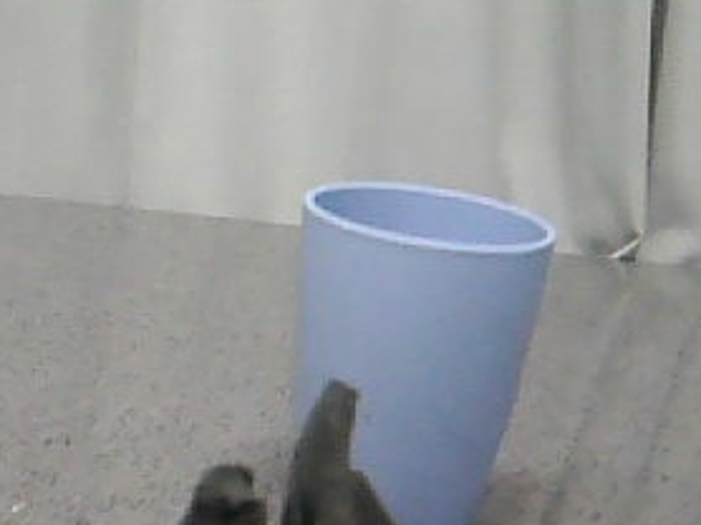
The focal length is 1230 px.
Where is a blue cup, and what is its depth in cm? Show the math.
Location: (422, 278)
Opposite edges: (300, 343), (514, 392)
Size in pixels = sqrt((514 - 300)^2 + (392 - 343)^2) = 220 px
Physical size: about 6.6 cm
Distance = focal length * physical size / size in pixels = 1230 * 6.6 / 220 = 36.9 cm
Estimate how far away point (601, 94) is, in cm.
78.5
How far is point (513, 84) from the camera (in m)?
0.786
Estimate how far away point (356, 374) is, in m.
0.363
